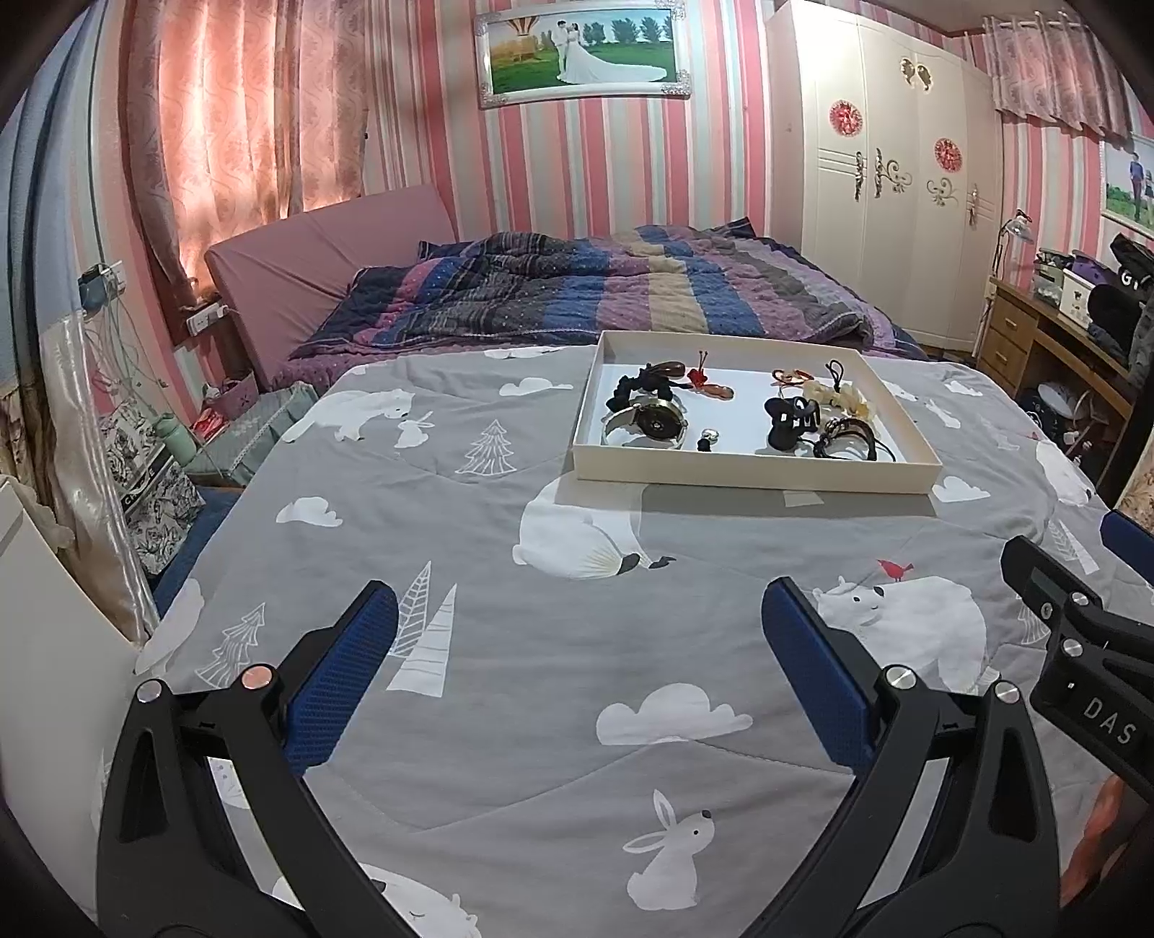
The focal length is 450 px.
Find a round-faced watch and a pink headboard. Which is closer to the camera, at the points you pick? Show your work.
Round-faced watch: at (658, 418), depth ≈ 37.6 cm
Pink headboard: at (282, 275), depth ≈ 131.3 cm
Compare the depths: 37.6 < 131.3
Closer to the camera: round-faced watch
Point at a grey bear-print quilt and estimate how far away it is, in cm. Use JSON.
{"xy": [578, 744], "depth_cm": 19.4}
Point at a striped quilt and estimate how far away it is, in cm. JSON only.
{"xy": [514, 288], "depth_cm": 157.9}
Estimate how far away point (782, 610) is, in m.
0.098
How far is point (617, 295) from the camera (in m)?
1.442
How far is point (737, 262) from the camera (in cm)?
181.0
